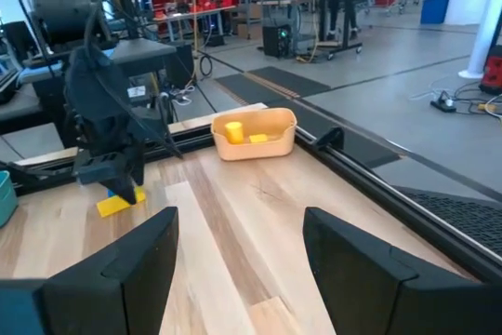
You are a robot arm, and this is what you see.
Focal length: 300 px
What forward advance puts the fingertips level with the block located at x=112, y=205, in centimeters?

32.8 centimeters

sideways offset the block located at x=112, y=205 vs gripper
(in centimeters)

17.4 centimeters left

